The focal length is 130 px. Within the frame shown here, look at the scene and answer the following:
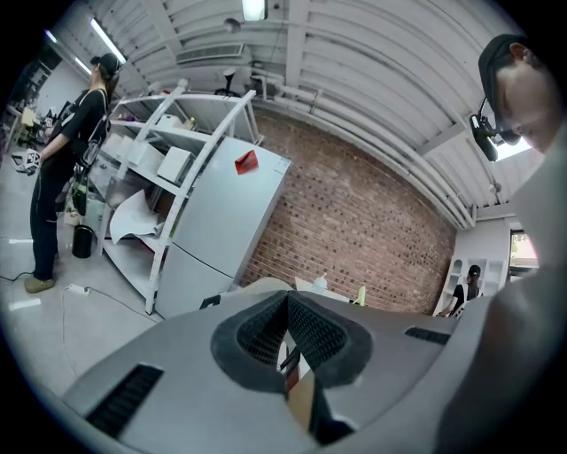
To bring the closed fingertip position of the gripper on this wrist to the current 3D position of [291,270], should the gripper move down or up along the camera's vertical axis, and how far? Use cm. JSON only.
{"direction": "down", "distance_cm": 43.3}

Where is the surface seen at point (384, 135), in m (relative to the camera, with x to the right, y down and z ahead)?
(1.079, -0.999, 1.120)

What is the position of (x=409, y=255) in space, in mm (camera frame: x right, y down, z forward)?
(1748, 428, 1481)

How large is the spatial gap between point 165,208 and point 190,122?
3.503 ft

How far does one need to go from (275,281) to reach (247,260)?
38.8 centimetres

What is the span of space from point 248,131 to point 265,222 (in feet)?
3.170

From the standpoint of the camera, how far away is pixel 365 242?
145.8 centimetres

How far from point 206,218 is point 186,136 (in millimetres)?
689

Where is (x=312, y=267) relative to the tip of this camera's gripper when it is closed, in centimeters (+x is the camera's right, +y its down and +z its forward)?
(27.6, 40.1, 129.9)

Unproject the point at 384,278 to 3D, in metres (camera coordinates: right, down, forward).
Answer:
(1.260, 0.687, 1.441)

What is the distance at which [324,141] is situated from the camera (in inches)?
60.04

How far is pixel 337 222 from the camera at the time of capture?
145.6 centimetres

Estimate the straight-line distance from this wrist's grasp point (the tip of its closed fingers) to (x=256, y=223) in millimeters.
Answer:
722

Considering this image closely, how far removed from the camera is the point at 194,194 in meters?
0.786

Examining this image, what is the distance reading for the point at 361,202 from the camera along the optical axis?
58.57 inches

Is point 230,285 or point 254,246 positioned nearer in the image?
point 230,285

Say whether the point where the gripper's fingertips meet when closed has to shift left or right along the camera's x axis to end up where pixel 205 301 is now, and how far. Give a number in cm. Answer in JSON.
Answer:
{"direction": "left", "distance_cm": 38.2}

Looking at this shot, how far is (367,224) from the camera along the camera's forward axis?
1.474m

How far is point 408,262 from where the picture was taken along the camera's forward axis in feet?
4.834

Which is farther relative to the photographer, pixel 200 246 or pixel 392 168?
pixel 392 168

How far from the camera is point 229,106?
87.2 cm

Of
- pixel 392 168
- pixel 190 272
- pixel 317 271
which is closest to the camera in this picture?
pixel 190 272

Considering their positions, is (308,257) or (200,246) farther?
(308,257)

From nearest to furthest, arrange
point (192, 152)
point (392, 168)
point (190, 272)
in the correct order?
1. point (190, 272)
2. point (192, 152)
3. point (392, 168)

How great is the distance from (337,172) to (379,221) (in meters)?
0.801

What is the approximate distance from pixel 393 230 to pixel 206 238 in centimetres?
204.2

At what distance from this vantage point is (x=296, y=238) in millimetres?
1422
